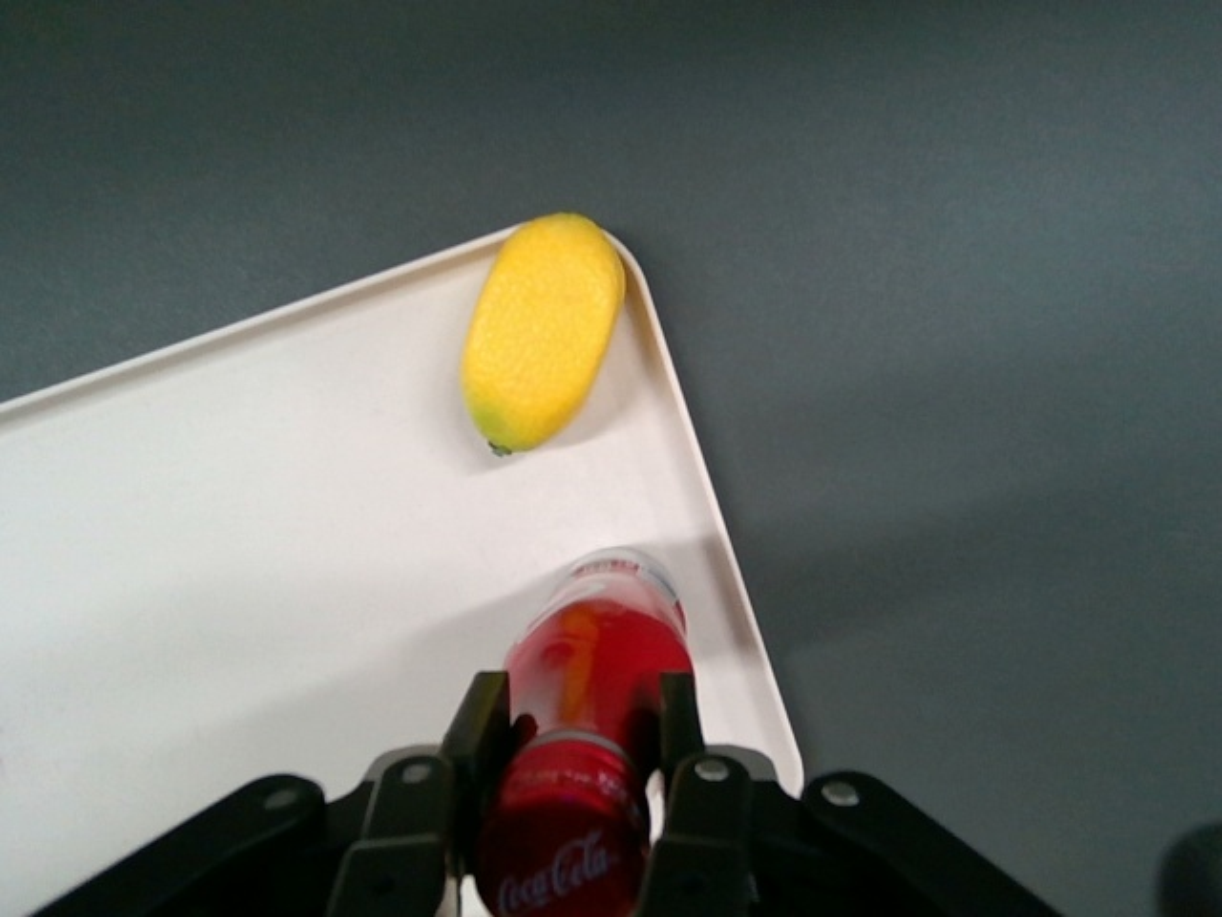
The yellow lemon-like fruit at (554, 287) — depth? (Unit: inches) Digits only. 9.4
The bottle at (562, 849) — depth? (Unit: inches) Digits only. 4.5
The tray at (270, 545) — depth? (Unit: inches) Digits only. 11.4
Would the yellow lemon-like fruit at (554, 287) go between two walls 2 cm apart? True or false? false
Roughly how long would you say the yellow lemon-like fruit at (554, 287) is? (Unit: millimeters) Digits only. 87
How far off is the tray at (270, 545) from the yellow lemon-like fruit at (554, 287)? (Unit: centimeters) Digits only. 15.5
